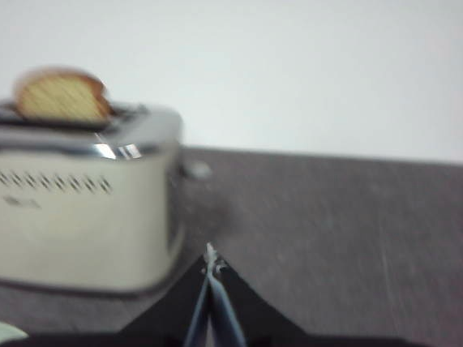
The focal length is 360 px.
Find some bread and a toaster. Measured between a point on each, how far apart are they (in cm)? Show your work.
Bread: at (48, 93), depth ≈ 37.4 cm
Toaster: at (59, 204), depth ≈ 33.1 cm
Difference across the image ≈ 11.6 cm
Depth difference = 37.4 - 33.1 = 4.3 cm
Distance = sqrt(difference across the image^2 + depth difference^2) = sqrt(11.6^2 + 4.3^2) = 12.4 cm
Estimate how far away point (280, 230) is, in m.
0.515
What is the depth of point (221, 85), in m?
0.721
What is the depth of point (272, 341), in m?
0.059
